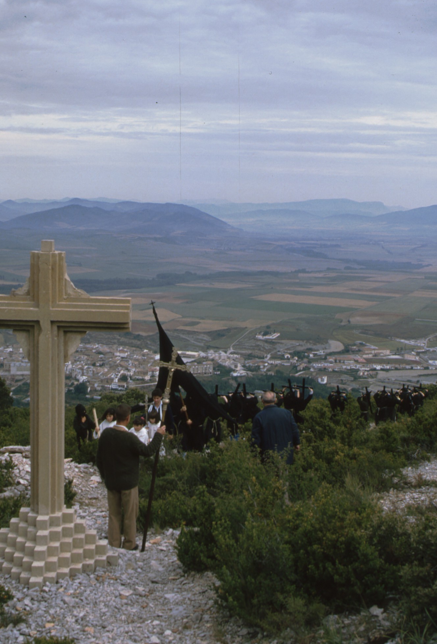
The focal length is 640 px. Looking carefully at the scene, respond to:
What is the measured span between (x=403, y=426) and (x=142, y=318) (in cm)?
5941

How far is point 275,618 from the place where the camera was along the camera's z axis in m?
4.02

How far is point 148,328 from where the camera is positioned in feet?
169

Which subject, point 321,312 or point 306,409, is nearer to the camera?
point 306,409

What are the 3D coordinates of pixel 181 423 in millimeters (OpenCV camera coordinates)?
(-542, 1476, 9282)

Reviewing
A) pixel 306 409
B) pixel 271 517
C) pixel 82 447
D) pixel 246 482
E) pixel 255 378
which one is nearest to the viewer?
pixel 271 517

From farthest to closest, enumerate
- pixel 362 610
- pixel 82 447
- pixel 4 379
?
1. pixel 4 379
2. pixel 82 447
3. pixel 362 610

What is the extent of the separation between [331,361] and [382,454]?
41106 millimetres

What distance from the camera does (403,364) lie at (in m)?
44.3

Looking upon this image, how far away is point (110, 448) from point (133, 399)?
8.72m

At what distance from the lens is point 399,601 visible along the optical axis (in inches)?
160

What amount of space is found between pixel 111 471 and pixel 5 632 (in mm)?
1780

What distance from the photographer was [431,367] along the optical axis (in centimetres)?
4376

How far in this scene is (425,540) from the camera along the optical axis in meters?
4.29

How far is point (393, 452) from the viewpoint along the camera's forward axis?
880cm

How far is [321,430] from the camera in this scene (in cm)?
988

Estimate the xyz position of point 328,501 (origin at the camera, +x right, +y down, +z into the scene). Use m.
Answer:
(0.82, 1.34, 4.78)

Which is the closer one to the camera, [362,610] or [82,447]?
[362,610]

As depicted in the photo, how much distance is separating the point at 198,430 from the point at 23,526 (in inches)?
149

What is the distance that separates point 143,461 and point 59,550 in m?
3.09

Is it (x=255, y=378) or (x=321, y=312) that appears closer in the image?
(x=255, y=378)

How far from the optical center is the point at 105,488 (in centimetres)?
736

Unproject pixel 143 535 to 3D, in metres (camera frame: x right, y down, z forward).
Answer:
(-0.73, 2.07, 6.21)
